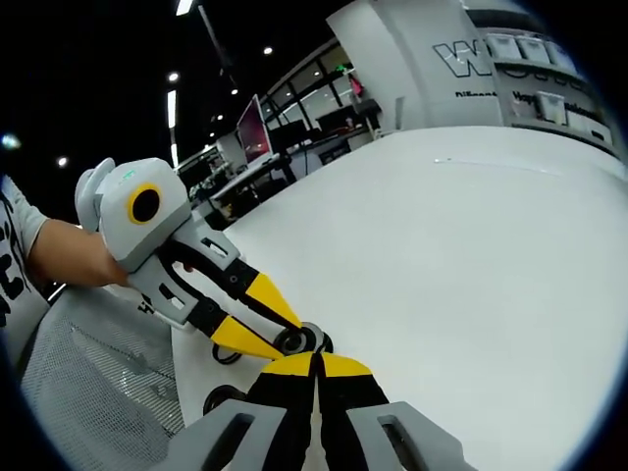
> Tell me the distance from the camera to the surface at [336, 259].
The camera is 8.9 inches from the surface at [336, 259].
> Tell me the distance from the camera to the surface at [453, 314].
The camera is 4.6 inches from the surface at [453, 314].
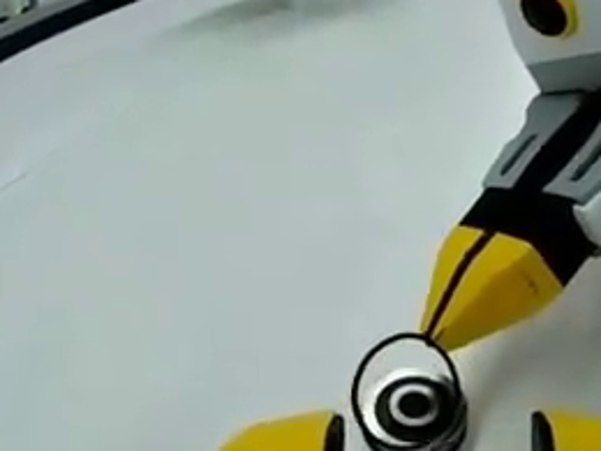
> Tell me the distance from the camera to the surface at [135, 42].
The camera is 31.1 inches from the surface at [135, 42].
> Tell me the distance from the camera to the surface at [424, 327].
The camera is 7.0 inches from the surface at [424, 327].
